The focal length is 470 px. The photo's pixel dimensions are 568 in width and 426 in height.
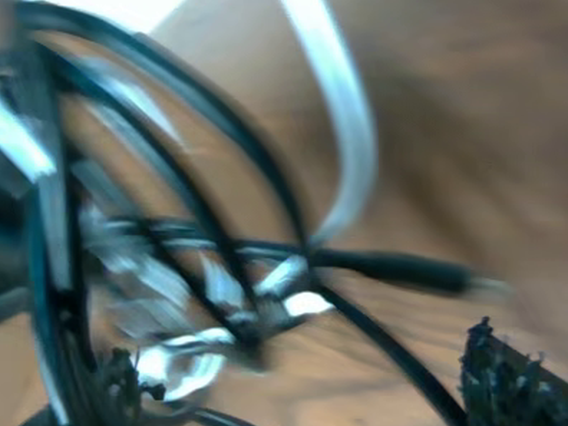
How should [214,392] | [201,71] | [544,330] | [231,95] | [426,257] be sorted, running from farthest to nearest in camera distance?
[201,71] > [231,95] > [214,392] > [426,257] > [544,330]

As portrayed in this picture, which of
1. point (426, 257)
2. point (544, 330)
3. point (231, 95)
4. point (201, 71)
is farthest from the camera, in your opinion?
point (201, 71)

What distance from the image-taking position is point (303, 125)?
394mm

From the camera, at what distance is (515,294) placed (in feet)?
0.704

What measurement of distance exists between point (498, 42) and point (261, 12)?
33.0 centimetres

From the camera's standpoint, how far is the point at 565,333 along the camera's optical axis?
0.193 metres

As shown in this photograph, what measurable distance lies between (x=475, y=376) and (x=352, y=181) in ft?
0.819

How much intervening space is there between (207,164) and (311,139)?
0.179 meters

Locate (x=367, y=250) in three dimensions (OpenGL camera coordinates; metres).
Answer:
(0.053, -0.024, -0.294)

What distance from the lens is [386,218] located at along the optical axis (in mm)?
290

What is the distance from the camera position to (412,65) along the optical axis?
31.3cm

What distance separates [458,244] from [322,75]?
209 millimetres

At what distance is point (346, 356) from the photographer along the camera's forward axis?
0.282 metres

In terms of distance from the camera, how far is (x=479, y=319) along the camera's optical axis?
0.737 feet

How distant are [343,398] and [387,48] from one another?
24.2 cm

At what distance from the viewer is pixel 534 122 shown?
233 millimetres

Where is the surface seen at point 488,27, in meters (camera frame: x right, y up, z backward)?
(0.120, 0.109, -0.273)

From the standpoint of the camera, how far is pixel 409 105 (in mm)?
304

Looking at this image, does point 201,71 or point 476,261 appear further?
point 201,71

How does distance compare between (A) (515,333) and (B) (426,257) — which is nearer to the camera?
(A) (515,333)

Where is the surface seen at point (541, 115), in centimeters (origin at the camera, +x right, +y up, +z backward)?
(12.8, 4.9, -23.1)

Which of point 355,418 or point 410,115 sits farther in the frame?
point 410,115

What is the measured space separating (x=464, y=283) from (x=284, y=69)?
0.943 ft
